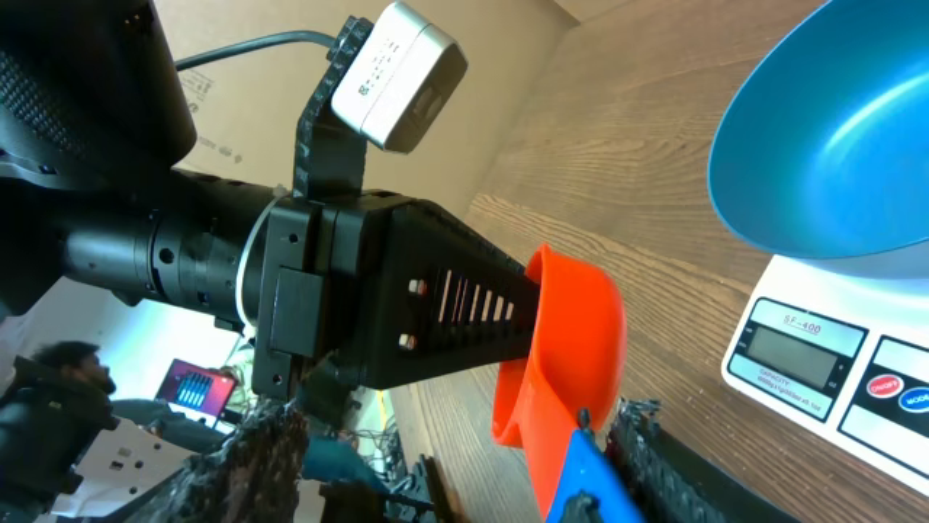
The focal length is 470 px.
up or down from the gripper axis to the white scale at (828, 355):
Down.
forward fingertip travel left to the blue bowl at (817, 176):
21.4 cm.
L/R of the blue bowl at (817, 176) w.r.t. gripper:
Right.
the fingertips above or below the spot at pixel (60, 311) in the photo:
Below.
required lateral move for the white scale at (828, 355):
Right.
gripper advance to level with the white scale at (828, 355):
14.5 cm.
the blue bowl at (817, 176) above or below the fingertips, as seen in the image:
Above.
